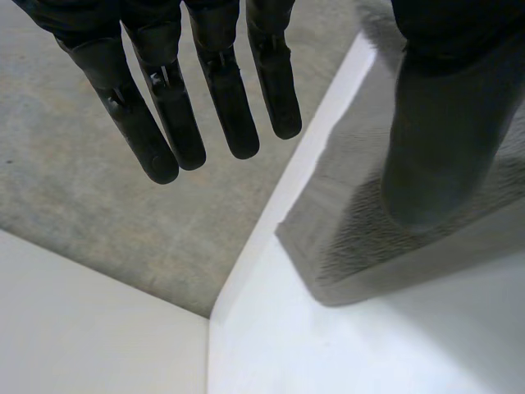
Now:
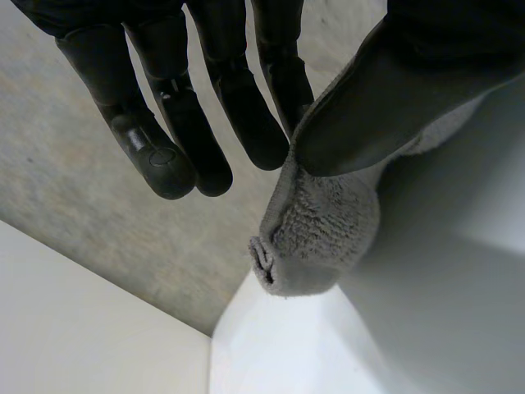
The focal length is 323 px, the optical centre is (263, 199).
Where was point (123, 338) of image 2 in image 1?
[121, 328]
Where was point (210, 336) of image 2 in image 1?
[208, 317]
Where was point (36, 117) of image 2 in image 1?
[9, 118]
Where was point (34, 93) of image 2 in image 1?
[3, 92]
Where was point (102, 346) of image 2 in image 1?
[100, 338]
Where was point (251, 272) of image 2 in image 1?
[242, 253]
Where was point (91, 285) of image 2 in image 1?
[86, 279]
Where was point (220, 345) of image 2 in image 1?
[216, 326]
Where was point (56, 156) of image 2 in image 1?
[35, 155]
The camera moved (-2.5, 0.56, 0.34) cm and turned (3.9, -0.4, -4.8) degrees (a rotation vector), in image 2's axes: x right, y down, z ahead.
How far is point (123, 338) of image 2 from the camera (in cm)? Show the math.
In image 1: (121, 328)
Lens distortion: small
Corrected for the turn = (121, 328) rotated by (-3.9, 0.4, 4.8) degrees = (108, 341)
Shift in x = 108 - 123 = -15 px
Pixels from centre = 108 - 263 = -155 px
Depth = (focal length * move right - pixels from centre * move ahead) / shift = (323 * (-2.5) - (-155) * 0.34) / (-15) = (-807.5 - (-52.7)) / (-15) = -754.8 / (-15) = 50.3 cm
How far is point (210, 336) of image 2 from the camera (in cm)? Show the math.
In image 1: (208, 317)
Lens distortion: small
Corrected for the turn = (208, 317) rotated by (-3.9, 0.4, 4.8) degrees = (198, 337)
Shift in x = 198 - 210 = -12 px
Pixels from centre = 198 - 263 = -65 px
Depth = (focal length * move right - pixels from centre * move ahead) / shift = (323 * (-2.5) - (-65) * 0.34) / (-12) = (-807.5 - (-22.1)) / (-12) = -785.4 / (-12) = 65.5 cm
